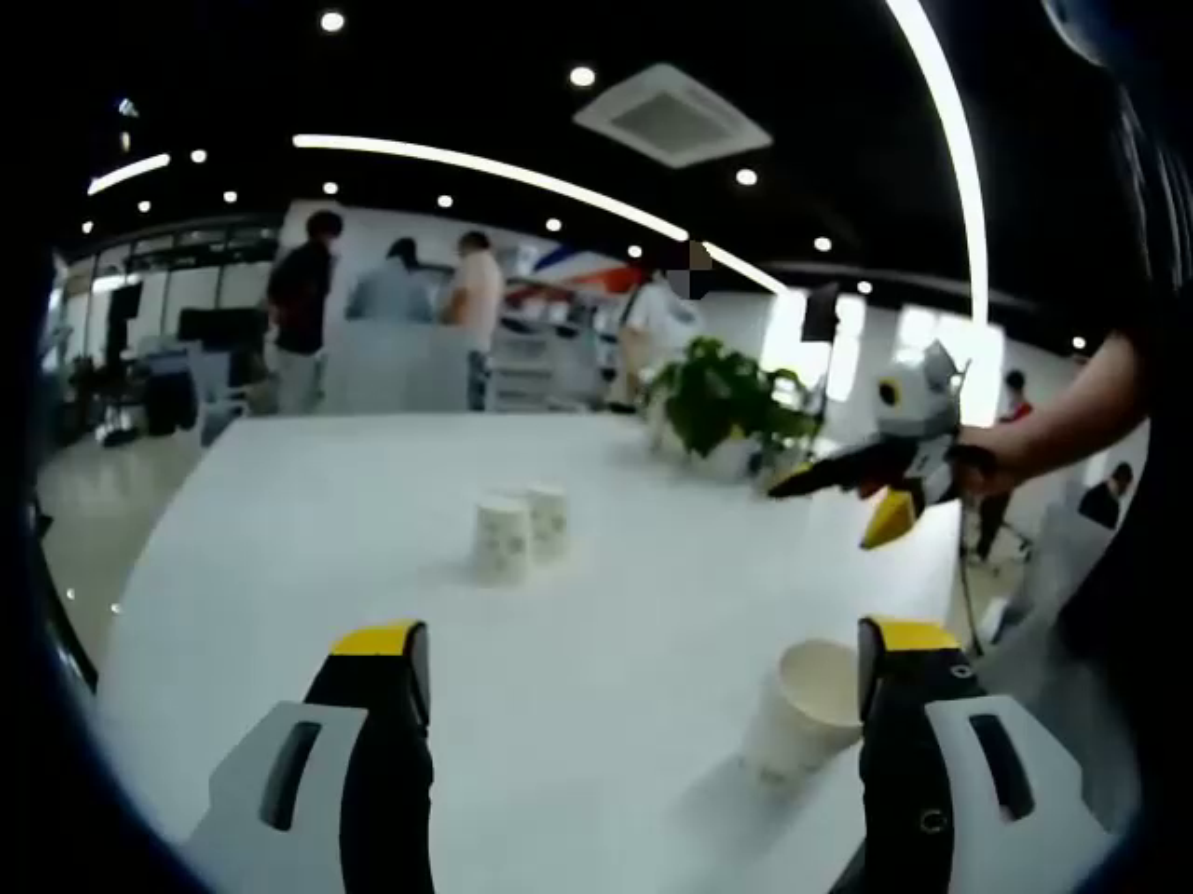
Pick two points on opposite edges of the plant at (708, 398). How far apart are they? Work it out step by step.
Actual size ≈ 35.2 cm
Edge pixels: (656, 376), (800, 437)
Apparent size = √((800 − 656)² + (437 − 376)²) = 156 px
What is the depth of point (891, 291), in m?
4.392
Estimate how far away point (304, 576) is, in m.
0.293
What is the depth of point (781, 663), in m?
0.202
